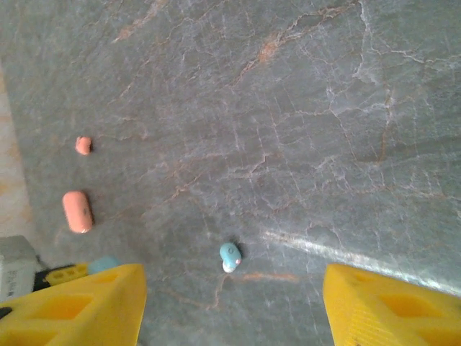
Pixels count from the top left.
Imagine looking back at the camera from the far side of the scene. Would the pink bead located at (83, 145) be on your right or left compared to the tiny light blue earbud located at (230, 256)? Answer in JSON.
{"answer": "right"}

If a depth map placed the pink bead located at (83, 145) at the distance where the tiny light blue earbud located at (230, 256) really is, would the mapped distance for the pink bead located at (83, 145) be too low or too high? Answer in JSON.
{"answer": "too low"}

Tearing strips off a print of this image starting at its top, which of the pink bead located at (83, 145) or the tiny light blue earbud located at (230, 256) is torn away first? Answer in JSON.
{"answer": "the pink bead"}

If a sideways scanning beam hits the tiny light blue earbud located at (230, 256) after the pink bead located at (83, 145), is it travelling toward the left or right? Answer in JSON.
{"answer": "right"}

